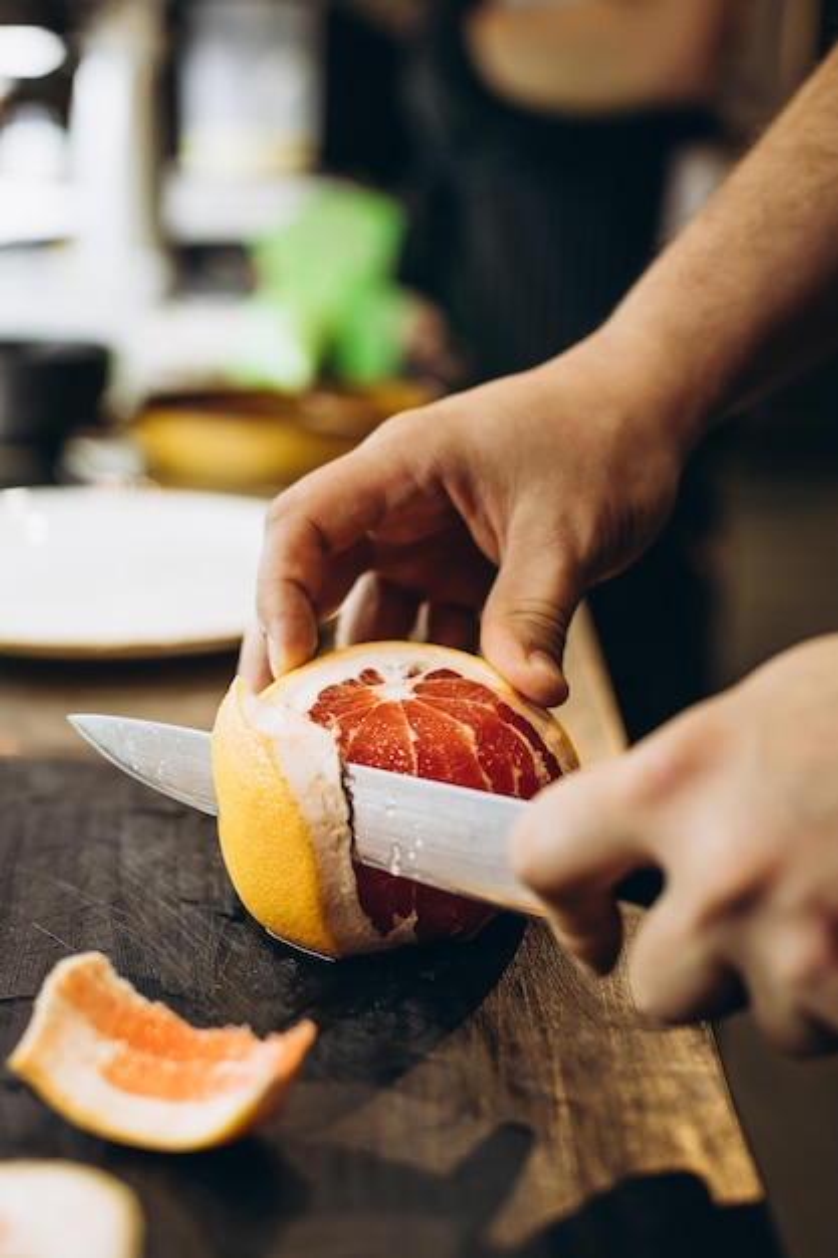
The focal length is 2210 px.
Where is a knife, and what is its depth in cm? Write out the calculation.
Location: (378, 810)
Edge pixels: (73, 726), (543, 911)
Size in pixels = √((543 − 73)² + (911 − 726)²) = 505 px
True size ≈ 16.5 cm
Depth = focal length × true size / size in pixels = 2210 × 16.5 / 505 = 72.2 cm
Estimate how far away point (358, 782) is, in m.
0.736
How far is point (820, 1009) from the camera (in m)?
0.594
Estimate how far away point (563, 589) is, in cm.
84.8
